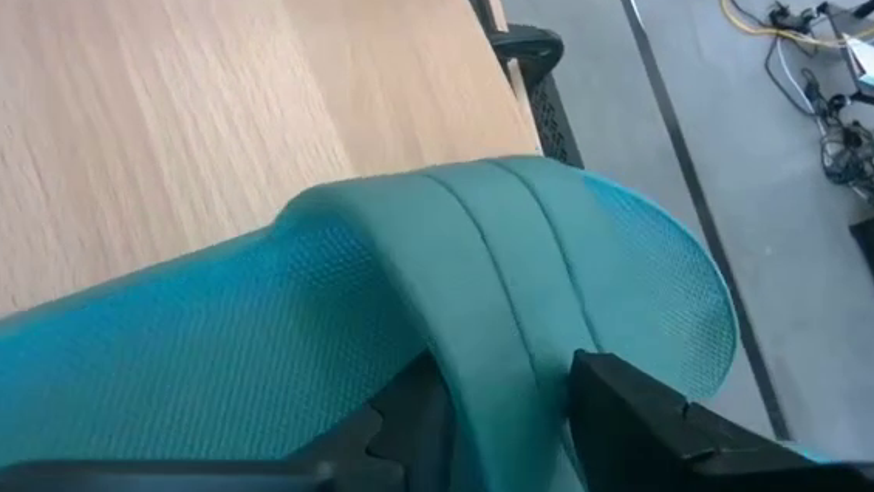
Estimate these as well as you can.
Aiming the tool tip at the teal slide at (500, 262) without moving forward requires 0 inches to the left and 1 inch up.
